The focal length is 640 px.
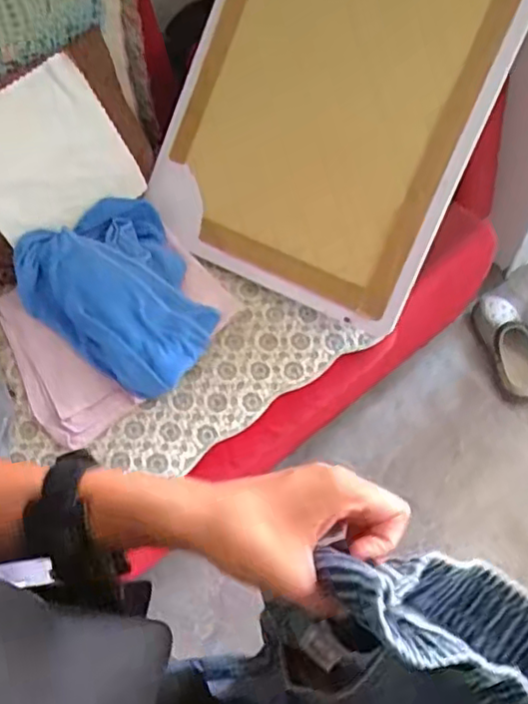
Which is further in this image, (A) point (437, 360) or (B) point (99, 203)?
(A) point (437, 360)

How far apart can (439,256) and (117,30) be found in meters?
0.691

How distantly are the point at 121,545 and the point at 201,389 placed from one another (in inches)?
28.34

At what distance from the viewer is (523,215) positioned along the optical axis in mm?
1437

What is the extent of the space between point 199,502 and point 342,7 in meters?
0.886

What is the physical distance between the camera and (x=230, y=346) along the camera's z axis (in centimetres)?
112.2

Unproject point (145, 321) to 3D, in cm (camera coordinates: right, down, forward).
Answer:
(-19.5, -5.0, 104.5)

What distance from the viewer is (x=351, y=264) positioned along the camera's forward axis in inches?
57.05

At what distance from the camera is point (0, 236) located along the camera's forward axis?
1107 mm

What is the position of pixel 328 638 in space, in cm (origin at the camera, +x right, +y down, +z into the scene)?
(3.8, 17.0, 38.0)

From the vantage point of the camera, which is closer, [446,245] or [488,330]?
[446,245]

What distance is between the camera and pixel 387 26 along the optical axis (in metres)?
1.004

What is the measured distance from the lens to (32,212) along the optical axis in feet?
3.597

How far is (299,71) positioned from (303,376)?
1.734 ft

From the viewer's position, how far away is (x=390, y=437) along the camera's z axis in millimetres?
1477

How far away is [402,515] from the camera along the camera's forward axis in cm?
35.6

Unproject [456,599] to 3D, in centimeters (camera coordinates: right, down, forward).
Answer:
(11.7, 15.0, 38.9)

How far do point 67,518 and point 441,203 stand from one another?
32.34 inches

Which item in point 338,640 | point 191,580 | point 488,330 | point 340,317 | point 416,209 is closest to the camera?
point 338,640

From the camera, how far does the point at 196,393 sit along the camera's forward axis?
1076mm

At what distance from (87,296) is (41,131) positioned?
31.9 centimetres

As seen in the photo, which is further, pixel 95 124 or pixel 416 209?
pixel 95 124

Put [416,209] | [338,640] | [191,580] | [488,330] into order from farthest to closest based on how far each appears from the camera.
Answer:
[488,330] > [191,580] > [416,209] > [338,640]
